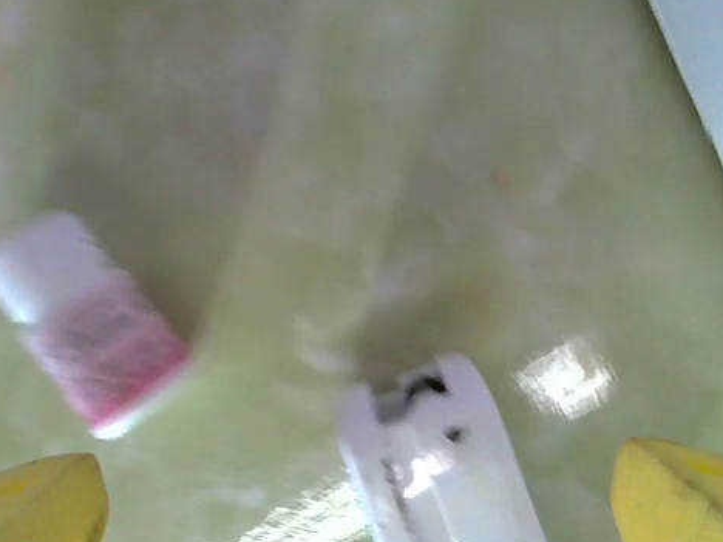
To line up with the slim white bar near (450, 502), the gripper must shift right.
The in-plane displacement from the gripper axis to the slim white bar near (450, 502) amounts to 2.2 centimeters right and 3.8 centimeters down.
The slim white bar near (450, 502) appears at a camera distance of 13.5 centimeters.
